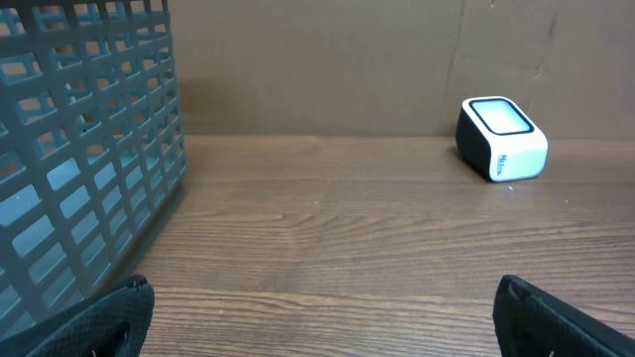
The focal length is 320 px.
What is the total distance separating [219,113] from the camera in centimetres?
63.9

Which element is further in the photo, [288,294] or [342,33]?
[342,33]

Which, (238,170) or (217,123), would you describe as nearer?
(238,170)

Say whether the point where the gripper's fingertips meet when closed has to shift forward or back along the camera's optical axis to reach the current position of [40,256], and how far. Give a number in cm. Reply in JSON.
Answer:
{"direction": "forward", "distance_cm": 10.6}

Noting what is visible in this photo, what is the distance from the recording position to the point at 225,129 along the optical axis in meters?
0.66

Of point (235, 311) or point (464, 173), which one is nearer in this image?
point (235, 311)

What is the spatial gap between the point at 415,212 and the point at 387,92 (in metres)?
0.27

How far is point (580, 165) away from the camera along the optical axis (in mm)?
499

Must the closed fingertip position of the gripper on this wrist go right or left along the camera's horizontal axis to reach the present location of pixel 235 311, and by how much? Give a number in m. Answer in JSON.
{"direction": "left", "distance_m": 0.073}

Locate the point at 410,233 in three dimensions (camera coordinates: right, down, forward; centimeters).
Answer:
(10.7, 6.3, 37.4)

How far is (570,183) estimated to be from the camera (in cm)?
45.5

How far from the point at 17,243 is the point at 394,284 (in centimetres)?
28.9

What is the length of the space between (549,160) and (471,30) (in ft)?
0.81

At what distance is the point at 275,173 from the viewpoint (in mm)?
504

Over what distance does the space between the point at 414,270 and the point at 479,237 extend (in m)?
0.10

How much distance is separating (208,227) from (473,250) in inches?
12.01

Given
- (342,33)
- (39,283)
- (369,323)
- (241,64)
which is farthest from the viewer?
(241,64)

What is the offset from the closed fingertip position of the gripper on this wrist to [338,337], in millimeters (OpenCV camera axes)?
(18, 96, 168)

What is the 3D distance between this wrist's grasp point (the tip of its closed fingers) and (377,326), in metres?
0.20

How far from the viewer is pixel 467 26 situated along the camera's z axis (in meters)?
0.52

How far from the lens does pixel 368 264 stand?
334 mm

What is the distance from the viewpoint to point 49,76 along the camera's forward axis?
199 millimetres

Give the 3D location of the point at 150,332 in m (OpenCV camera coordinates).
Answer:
(-0.142, 0.130, 0.271)

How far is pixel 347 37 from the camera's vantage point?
543 millimetres

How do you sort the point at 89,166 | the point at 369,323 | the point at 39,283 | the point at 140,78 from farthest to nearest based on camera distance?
the point at 140,78 → the point at 369,323 → the point at 89,166 → the point at 39,283

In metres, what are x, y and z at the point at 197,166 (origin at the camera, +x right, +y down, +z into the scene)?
(-0.198, -0.022, 0.530)

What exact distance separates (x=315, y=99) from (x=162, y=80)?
12.21 inches
